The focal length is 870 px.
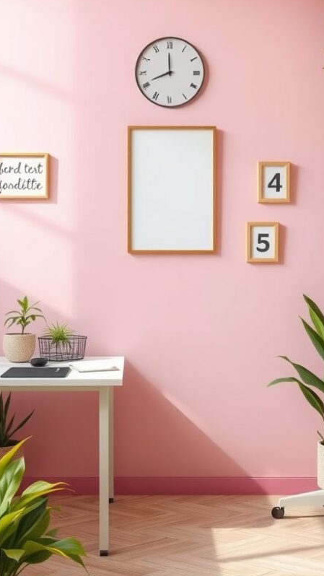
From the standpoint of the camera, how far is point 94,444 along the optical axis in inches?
165

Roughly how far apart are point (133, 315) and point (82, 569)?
1.36 m

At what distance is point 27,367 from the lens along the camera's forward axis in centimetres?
362

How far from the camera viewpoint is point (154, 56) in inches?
162

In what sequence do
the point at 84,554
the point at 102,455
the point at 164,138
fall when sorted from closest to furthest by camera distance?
the point at 84,554, the point at 102,455, the point at 164,138

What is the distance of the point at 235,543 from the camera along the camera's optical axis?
3.45 m

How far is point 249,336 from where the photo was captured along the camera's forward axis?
13.7 feet

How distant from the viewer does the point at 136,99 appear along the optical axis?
4.15 metres

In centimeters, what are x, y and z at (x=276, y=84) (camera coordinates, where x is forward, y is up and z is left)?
(417, 98, -56)

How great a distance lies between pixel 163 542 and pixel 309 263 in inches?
59.7

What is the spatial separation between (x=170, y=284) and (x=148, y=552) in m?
1.33

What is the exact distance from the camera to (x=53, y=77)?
4.15 meters

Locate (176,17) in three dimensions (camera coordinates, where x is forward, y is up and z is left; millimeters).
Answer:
(4149, 1304, -70)

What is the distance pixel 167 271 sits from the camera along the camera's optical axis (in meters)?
4.17

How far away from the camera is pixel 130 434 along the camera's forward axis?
4193 mm

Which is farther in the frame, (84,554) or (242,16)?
(242,16)

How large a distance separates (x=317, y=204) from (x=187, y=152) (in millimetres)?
681

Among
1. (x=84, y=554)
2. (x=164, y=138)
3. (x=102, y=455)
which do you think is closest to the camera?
(x=84, y=554)

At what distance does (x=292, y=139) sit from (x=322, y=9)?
648 mm

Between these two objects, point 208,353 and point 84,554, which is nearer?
point 84,554

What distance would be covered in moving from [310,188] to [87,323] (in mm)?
1259

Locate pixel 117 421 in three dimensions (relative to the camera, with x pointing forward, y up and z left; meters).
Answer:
(4.18, -0.64, 0.21)

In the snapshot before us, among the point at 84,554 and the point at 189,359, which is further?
the point at 189,359
